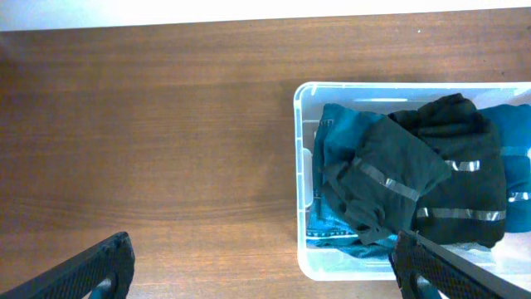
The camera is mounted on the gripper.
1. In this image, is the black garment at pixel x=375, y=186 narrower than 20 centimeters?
Yes
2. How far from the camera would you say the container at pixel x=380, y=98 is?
43.8 centimeters
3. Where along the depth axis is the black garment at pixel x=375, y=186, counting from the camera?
36.6 centimeters
